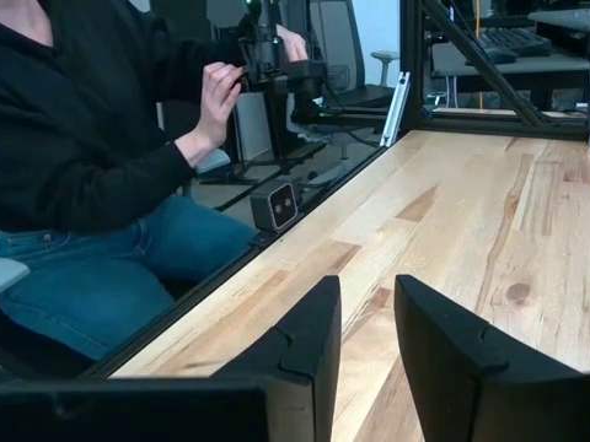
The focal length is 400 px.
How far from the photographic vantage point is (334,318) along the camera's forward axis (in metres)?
0.082

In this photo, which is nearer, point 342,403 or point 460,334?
point 460,334

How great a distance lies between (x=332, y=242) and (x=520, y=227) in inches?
8.15

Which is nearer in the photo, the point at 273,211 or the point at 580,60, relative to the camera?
the point at 273,211

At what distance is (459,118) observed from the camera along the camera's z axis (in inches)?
30.81

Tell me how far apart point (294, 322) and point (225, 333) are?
271 millimetres

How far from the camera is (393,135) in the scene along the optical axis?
0.731m

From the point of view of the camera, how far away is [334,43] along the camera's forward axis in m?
2.579

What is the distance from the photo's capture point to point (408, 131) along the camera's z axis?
793 millimetres

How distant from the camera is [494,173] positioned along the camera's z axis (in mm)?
557

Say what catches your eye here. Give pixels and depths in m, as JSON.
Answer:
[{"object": "seated person", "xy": [68, 134], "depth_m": 0.552}]

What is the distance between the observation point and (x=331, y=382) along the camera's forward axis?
8.0 centimetres

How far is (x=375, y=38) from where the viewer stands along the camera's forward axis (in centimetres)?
272.7

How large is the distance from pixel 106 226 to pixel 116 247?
8.2 centimetres

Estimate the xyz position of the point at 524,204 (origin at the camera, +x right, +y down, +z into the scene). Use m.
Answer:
(0.280, -0.020, 0.466)

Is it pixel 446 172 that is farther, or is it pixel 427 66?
pixel 427 66

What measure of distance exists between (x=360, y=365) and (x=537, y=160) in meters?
0.488

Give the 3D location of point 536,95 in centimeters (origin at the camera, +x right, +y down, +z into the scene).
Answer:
(65.5, -34.3, 103.0)
